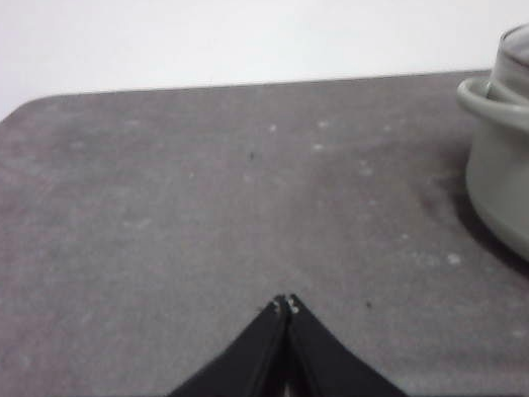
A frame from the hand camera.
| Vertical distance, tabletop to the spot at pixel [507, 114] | 12 cm |
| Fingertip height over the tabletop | 12 cm |
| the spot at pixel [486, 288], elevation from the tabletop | 0 cm |
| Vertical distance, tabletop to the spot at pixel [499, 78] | 12 cm |
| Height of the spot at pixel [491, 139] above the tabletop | 8 cm |
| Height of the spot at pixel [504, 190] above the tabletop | 6 cm |
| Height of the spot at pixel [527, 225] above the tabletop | 4 cm |
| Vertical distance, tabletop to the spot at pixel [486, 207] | 4 cm |
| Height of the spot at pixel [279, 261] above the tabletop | 0 cm |
